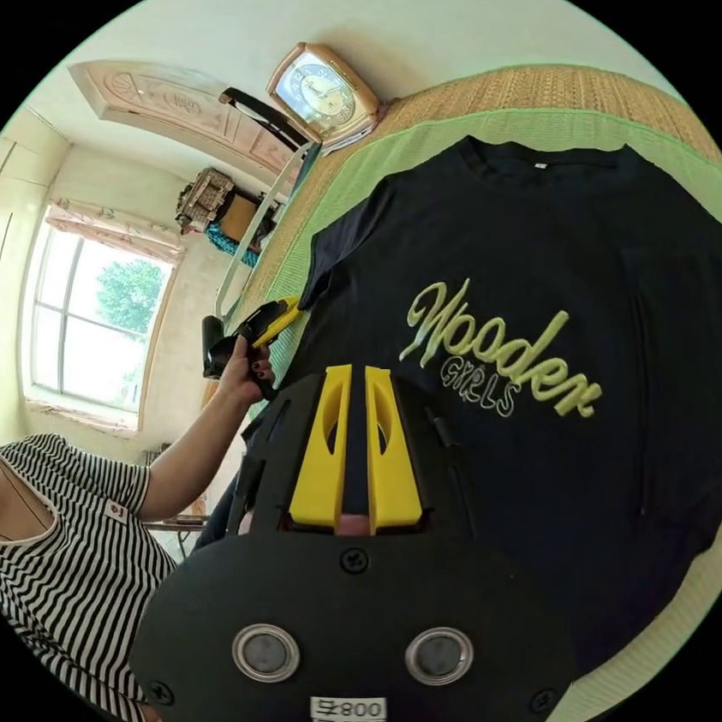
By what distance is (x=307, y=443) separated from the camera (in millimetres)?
77

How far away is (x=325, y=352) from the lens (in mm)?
332

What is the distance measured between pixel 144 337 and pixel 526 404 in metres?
3.314

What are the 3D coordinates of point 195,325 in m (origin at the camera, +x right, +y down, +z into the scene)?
(-1.932, -0.450, 2.410)

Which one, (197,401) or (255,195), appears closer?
(255,195)

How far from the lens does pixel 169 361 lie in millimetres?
2354

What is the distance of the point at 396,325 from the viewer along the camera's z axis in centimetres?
25.8

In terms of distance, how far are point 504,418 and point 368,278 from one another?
0.238 m

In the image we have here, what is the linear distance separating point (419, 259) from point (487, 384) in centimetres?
16.2

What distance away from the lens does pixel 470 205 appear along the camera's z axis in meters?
0.223

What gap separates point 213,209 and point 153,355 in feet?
6.128

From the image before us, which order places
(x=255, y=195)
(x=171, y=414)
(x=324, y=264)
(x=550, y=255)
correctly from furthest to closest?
(x=171, y=414), (x=255, y=195), (x=324, y=264), (x=550, y=255)

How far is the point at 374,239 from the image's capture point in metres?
0.326

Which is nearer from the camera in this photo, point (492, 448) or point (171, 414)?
point (492, 448)

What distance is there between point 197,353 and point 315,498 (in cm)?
319.4

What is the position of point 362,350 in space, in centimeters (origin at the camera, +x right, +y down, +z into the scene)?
(0.2, -1.2, 28.3)

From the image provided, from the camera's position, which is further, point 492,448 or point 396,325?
point 396,325

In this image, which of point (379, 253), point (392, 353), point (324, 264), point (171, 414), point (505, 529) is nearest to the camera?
point (505, 529)

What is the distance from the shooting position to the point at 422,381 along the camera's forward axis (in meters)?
0.215

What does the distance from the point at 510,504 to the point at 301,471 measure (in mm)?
154

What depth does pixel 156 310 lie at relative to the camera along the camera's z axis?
2098 mm

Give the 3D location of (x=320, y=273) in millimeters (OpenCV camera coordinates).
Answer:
(-66, -145, 381)

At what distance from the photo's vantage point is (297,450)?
7.3cm
